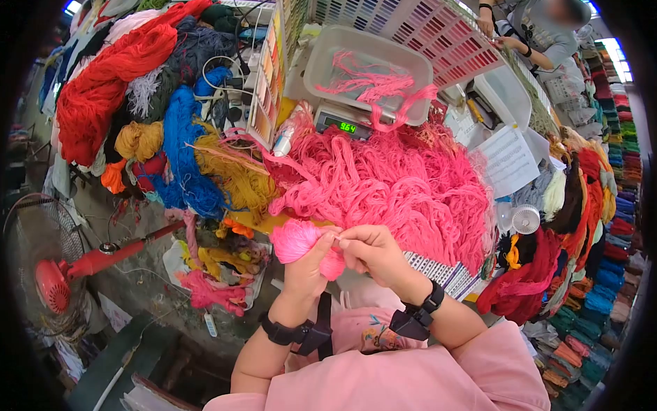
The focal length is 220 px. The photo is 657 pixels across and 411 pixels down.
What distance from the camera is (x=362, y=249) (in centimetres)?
25.5

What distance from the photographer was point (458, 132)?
580 millimetres

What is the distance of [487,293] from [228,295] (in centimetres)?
133.5

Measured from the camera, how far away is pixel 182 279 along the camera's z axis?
1.055 meters

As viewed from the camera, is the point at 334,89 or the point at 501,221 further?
the point at 501,221

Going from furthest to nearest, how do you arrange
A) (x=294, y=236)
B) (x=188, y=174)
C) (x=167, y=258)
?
1. (x=167, y=258)
2. (x=188, y=174)
3. (x=294, y=236)

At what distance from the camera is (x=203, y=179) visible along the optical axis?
17.94 inches

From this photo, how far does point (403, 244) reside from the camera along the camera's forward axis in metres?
0.559

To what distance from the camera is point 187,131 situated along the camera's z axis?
1.330 ft

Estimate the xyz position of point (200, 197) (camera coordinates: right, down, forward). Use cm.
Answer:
(-31.2, -1.9, 45.8)

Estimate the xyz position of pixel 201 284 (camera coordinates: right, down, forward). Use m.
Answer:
(-0.725, 0.451, 1.016)

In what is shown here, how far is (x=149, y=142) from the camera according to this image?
0.357 m

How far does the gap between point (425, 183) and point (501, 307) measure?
74.8 centimetres

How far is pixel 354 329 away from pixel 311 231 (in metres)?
0.214

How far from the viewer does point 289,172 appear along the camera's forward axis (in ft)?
1.698

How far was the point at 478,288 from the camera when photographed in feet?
2.258

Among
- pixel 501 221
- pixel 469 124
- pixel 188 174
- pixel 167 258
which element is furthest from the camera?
pixel 167 258

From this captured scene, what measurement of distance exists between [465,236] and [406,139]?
1.182ft

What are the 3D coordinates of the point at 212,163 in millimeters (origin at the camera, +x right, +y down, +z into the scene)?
(-264, -95, 434)

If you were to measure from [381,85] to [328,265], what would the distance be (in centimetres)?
43.1

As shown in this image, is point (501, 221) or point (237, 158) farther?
point (501, 221)

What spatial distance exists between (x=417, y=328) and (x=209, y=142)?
1.759ft

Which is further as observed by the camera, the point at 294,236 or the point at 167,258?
the point at 167,258
